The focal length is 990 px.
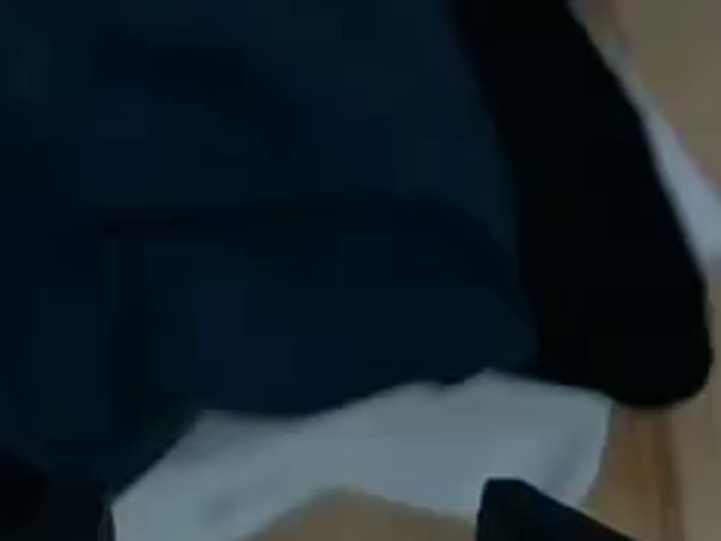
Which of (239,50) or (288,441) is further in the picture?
(288,441)

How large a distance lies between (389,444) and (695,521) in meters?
0.081

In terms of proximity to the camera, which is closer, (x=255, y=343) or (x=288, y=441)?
(x=255, y=343)

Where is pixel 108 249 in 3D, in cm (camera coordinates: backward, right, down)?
(-17.6, -4.6, -0.4)

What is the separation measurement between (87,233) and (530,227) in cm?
9.5

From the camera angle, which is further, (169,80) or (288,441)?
(288,441)

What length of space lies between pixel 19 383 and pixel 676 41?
24.2 cm

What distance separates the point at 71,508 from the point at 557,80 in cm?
16.7

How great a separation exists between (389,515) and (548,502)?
19.2 centimetres

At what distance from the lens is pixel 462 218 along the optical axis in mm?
166

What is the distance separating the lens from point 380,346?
167 millimetres

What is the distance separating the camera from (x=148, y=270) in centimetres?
17.3

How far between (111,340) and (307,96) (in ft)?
0.181

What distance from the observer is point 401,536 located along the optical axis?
0.936 feet

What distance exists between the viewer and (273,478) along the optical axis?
28.1cm

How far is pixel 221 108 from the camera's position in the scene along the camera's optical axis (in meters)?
0.177

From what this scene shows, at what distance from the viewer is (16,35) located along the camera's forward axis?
0.189 meters

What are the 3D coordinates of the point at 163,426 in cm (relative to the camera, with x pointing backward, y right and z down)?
(-17.6, -3.6, 2.8)

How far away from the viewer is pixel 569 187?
221 millimetres

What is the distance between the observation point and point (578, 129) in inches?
8.86

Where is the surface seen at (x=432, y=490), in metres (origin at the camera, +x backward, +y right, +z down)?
(-0.282, 0.019, 0.062)
